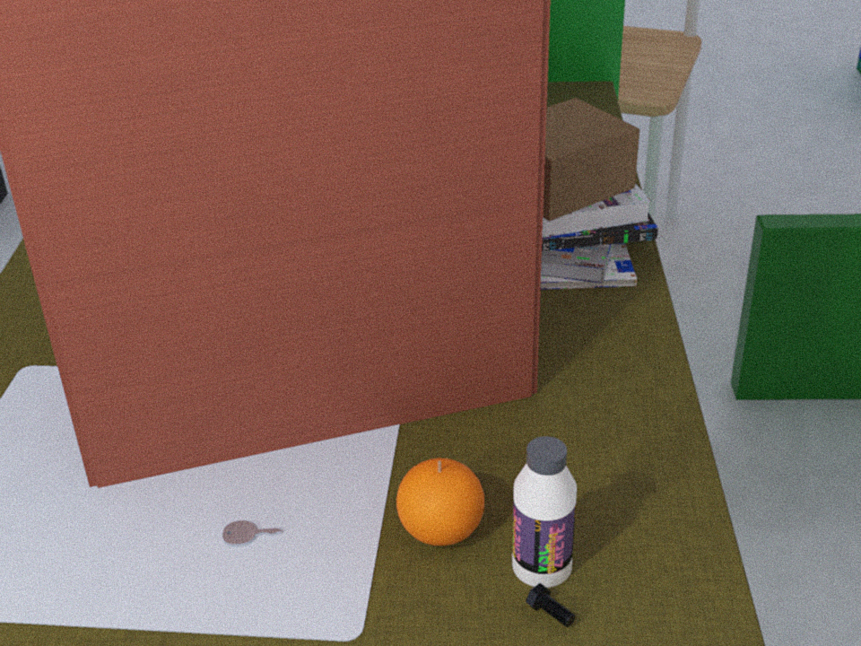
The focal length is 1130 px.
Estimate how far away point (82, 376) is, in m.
0.944
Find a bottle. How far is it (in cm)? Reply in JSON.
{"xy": [543, 515], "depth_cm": 85.9}
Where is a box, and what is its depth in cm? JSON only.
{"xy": [586, 157], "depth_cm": 123.4}
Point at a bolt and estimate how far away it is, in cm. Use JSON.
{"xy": [549, 605], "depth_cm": 87.1}
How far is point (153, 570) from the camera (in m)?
0.928
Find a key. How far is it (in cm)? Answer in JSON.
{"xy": [244, 533], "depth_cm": 95.5}
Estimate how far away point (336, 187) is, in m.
0.918
